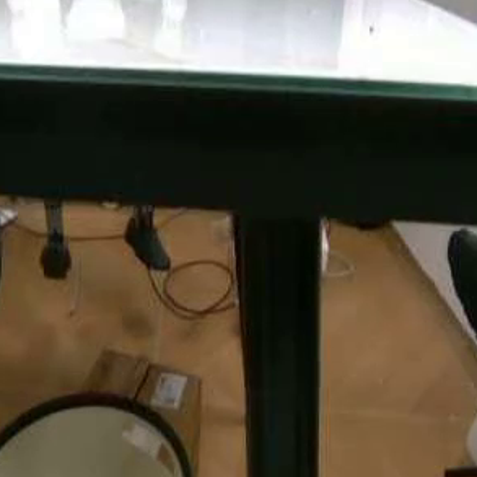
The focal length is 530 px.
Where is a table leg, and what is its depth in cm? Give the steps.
Pixel: (280, 394)
Opposite edges: (246, 402), (318, 402)
Size in the image = 318 - 246 = 72 px
True size ≈ 4.3 cm
Depth = focal length × true size / size in the image = 530 × 4.3 / 72 = 31.7 cm
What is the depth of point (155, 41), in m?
0.234
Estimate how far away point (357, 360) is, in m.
1.368
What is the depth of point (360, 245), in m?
1.832
